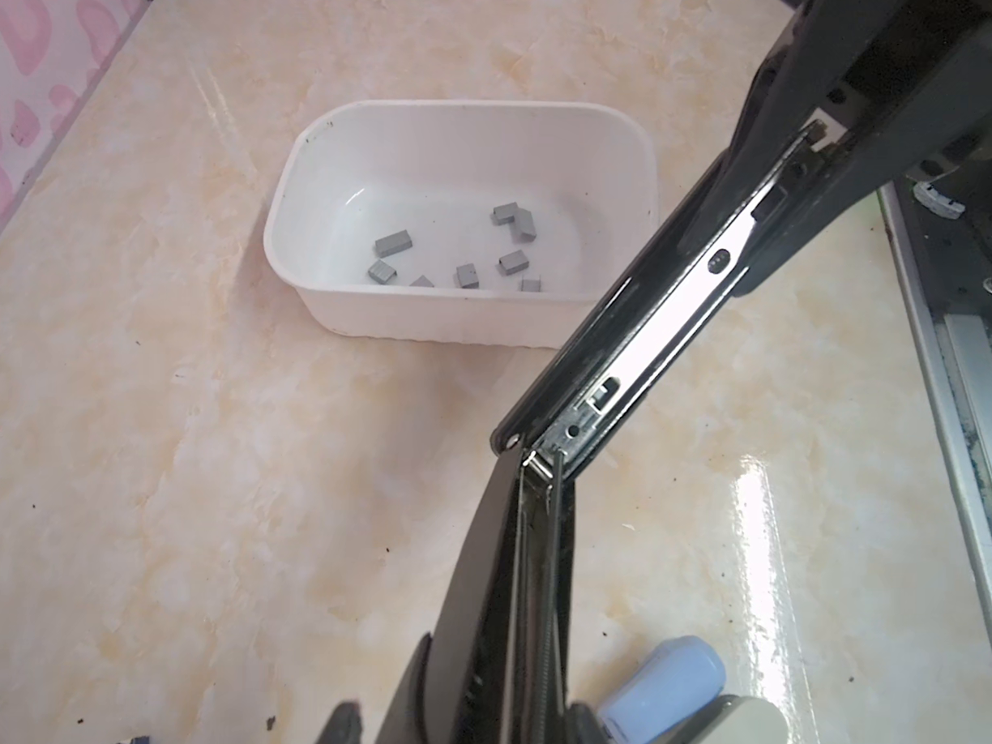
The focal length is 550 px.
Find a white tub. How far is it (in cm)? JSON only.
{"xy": [456, 120], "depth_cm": 39.3}
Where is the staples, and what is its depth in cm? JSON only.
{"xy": [393, 241], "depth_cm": 41.3}
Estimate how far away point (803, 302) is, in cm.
37.1
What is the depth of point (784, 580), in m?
0.296
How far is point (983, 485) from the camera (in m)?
0.315
